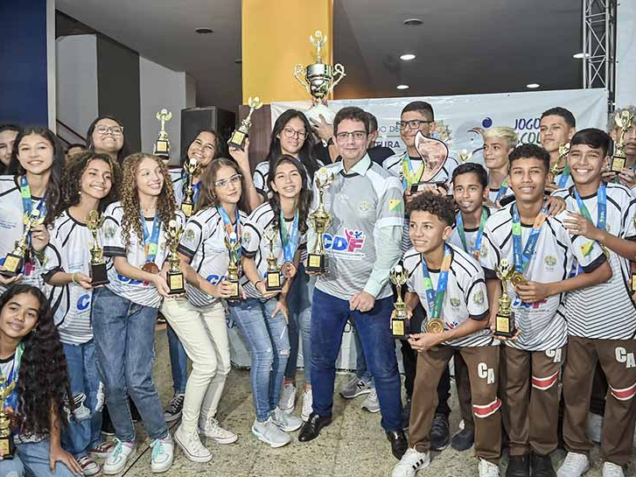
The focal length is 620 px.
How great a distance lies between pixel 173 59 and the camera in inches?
412

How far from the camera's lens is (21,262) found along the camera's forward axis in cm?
298

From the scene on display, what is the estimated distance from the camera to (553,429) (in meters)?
2.97

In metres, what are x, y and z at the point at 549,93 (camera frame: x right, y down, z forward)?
(1.78, -1.12, 4.76)

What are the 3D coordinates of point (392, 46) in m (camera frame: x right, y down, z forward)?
(1.09, -2.82, 9.15)

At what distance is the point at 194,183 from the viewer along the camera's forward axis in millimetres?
4031

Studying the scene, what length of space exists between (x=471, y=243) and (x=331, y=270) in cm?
75

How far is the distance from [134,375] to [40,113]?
5662mm

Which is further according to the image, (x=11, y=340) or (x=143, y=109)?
(x=143, y=109)

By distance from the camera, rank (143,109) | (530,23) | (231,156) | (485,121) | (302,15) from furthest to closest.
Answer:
(143,109) > (530,23) > (302,15) > (485,121) > (231,156)

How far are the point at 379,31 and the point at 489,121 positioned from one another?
155 inches

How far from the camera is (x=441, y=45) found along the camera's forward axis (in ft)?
29.9

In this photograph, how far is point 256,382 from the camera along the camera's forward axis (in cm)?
345

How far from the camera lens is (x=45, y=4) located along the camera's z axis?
7.73 meters

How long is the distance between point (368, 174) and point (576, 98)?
2.32m

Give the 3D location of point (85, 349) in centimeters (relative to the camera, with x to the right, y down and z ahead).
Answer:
(-120, 57, 324)

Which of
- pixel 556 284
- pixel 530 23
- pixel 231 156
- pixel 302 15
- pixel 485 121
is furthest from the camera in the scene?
pixel 530 23

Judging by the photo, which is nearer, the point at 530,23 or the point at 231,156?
the point at 231,156

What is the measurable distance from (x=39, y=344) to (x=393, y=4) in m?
5.79

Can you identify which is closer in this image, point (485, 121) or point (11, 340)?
point (11, 340)

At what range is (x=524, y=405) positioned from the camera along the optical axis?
303cm

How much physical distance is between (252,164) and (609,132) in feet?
9.19

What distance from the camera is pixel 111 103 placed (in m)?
9.86
